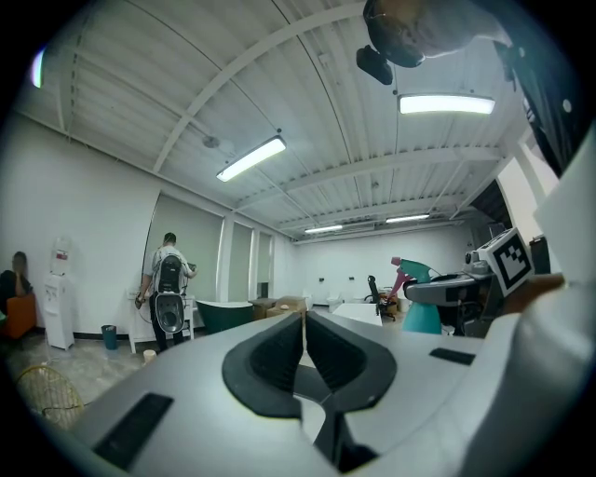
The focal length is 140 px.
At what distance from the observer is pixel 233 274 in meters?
3.156

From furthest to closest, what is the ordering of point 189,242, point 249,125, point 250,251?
point 250,251 → point 189,242 → point 249,125

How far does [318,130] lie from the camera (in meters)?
1.483

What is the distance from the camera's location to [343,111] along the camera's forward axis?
1198 millimetres

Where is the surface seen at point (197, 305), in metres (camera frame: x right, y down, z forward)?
(-1.745, 1.143, 1.969)

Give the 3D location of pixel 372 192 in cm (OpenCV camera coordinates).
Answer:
(158.9, -100.6, 277.1)

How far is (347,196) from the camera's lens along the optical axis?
2962mm

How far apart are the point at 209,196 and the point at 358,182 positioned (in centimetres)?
299.3

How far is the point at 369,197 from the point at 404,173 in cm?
100.7

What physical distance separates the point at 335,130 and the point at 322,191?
141.2 cm

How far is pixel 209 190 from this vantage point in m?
2.554

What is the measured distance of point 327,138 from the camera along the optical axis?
1.590m

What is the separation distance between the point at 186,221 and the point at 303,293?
13.995 feet

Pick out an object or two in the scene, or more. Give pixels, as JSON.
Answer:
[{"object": "held bottle", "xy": [422, 315]}]

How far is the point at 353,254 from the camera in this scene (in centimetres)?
449.4

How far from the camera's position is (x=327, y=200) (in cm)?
319.7

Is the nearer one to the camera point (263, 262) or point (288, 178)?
point (288, 178)

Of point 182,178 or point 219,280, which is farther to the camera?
point 219,280
